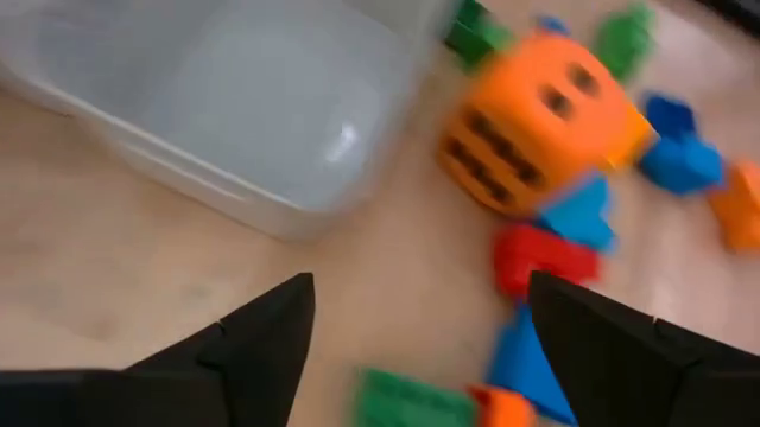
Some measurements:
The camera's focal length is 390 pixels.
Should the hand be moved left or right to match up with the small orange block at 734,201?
Right
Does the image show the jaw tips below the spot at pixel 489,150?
Yes
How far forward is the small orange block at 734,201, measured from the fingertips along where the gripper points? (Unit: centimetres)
20.4 centimetres
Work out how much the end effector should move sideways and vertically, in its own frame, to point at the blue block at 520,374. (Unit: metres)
Right 0.066 metres, down 0.099 metres
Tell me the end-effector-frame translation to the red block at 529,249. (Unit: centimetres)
Right 7.7 centimetres, down 4.2 centimetres, forward 11.5 centimetres
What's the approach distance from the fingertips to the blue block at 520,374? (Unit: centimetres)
7.4 centimetres
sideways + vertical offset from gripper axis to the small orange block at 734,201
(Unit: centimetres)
Right 27.8 centimetres, down 3.9 centimetres
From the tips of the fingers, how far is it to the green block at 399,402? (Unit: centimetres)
12.1 centimetres
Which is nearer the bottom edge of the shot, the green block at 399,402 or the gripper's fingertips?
The green block at 399,402
